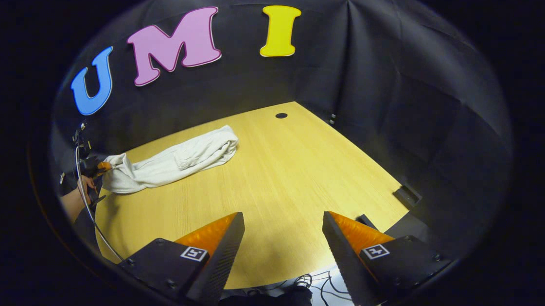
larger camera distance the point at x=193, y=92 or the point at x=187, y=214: point at x=193, y=92
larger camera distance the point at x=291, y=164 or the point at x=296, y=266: point at x=291, y=164
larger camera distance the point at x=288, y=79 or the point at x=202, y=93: point at x=288, y=79
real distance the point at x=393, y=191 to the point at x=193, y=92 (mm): 805
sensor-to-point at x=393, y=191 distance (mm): 307
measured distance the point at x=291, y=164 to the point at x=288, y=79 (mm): 488
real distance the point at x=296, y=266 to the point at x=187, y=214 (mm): 292
